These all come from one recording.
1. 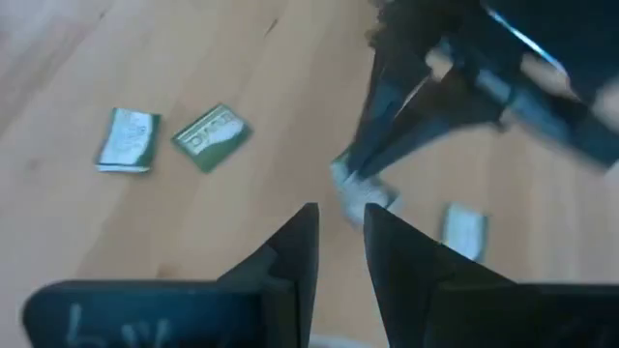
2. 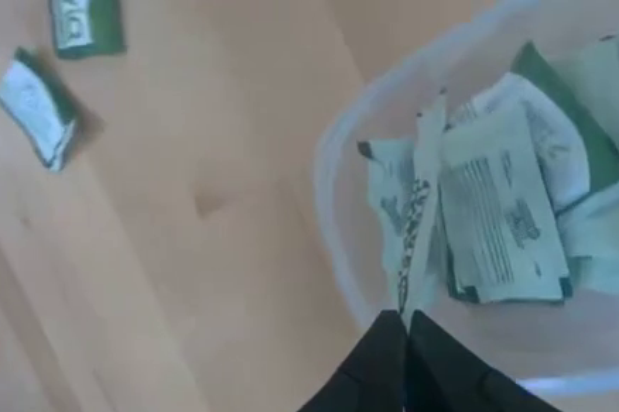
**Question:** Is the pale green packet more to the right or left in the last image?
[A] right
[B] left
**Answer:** [B]

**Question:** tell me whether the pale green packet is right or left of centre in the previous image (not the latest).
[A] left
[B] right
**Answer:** [A]

